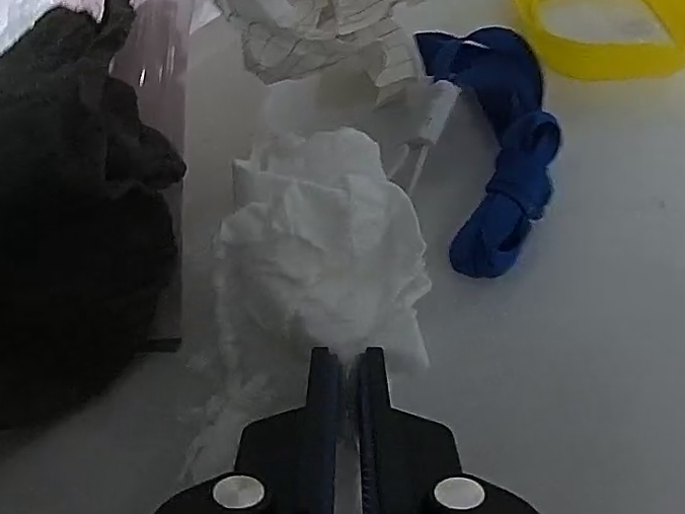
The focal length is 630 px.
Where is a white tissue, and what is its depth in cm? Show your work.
Pixel: (324, 246)
Opposite edges: (218, 241), (424, 249)
Size in pixels = sqrt((424 - 218)**2 + (249 - 241)**2) = 206 px
True size ~ 4.6 cm
Distance = focal length * true size / size in pixels = 630 * 4.6 / 206 = 14.1 cm
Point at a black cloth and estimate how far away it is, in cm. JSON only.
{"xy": [43, 178], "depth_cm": 13.4}
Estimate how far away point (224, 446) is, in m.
0.124
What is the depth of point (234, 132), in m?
0.206
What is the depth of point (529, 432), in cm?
12.7
